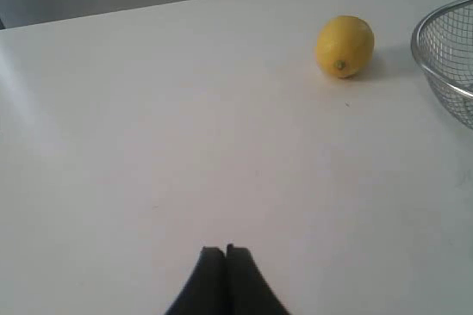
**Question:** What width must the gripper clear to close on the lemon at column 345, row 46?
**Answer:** 2.1 inches

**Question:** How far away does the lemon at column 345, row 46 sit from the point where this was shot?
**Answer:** 15.8 inches

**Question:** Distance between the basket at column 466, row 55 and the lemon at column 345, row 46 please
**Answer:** 4.5 inches

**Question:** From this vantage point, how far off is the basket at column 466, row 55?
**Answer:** 15.8 inches

